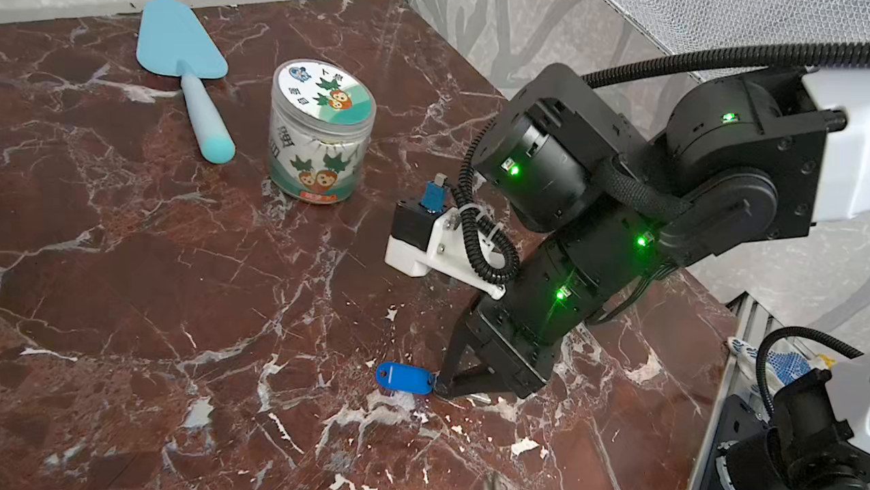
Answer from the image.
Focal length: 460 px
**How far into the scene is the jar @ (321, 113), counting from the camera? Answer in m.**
Approximately 0.377m.

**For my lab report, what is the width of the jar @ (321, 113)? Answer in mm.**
About 81mm, judging by the image.

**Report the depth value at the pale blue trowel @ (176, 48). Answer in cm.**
The pale blue trowel @ (176, 48) sits about 44.5cm away.

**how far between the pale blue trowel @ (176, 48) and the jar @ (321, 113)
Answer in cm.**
Approximately 19.9cm.

